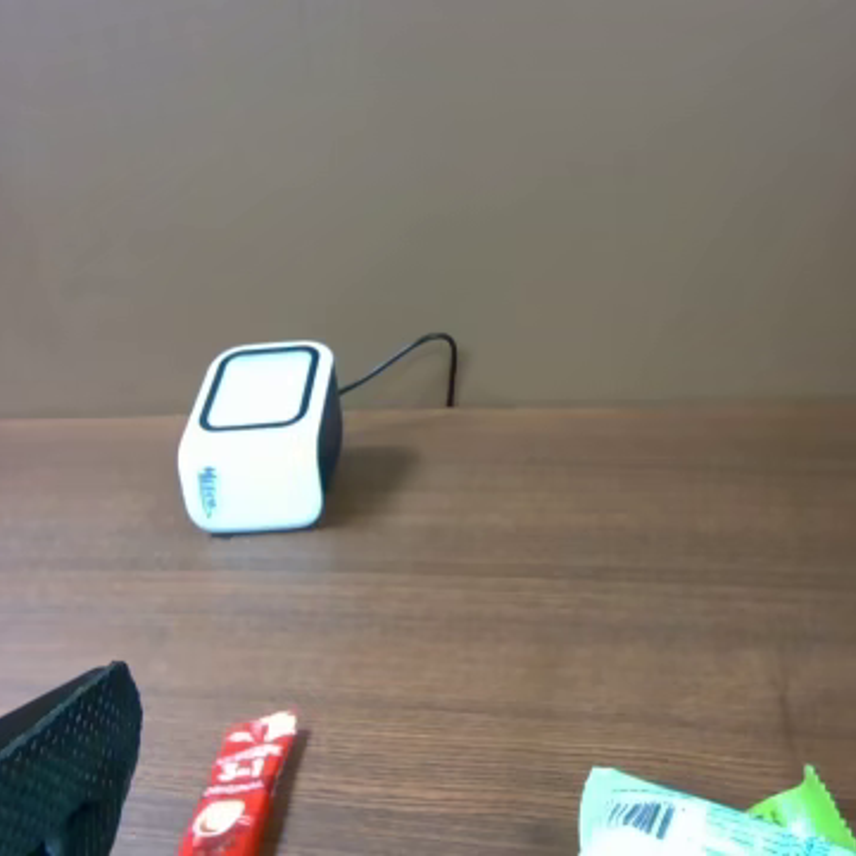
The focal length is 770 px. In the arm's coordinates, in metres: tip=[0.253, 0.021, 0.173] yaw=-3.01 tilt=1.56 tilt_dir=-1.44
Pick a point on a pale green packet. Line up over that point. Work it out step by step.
Pale green packet: at (666, 819)
Going straight down, the gripper lands: below the image
Gap right in the image ≈ 0.038 m
Gap up in the image ≈ 0.086 m
Image right, in the arm's axes = (cos(yaw), sin(yaw)) = (cos(-3.01), sin(-3.01)) = (-0.991, -0.131)
Image up, in the arm's axes = (-sin(yaw), cos(yaw)) = (0.131, -0.991)
Move = gap right · image right + gap up · image up = 0.038 · (-0.991, -0.131) + 0.086 · (0.131, -0.991) = (-0.026, -0.090) m
Goal = tip + move = (0.253, 0.021) + (-0.026, -0.090) = (0.227, -0.069) m
Length of the move = √((-0.026)² + (-0.090)²) = 0.094 m
Lined up before moving (within 0.02 m)? 0.094 ≥ 0.02, so no
